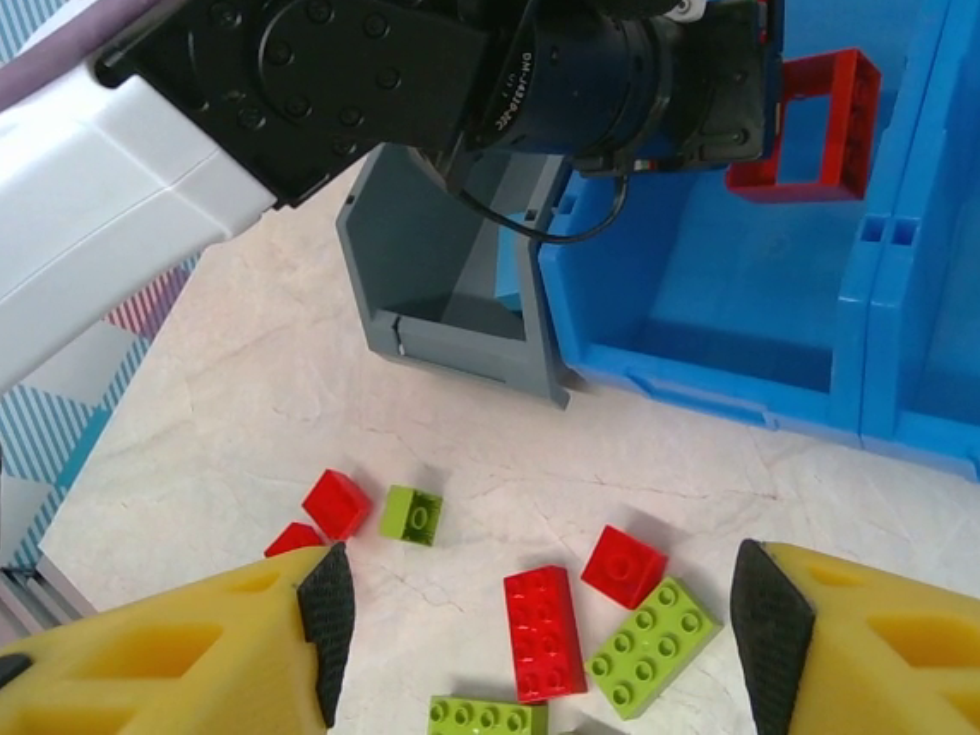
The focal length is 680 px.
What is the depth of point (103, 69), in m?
0.149
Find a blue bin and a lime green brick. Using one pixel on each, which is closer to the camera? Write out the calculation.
Blue bin: at (722, 305), depth ≈ 39.6 cm
Lime green brick: at (669, 627), depth ≈ 32.4 cm
Comparison: 32.4 < 39.6
Answer: lime green brick
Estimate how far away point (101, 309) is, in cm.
18.8
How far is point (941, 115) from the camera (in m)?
0.264
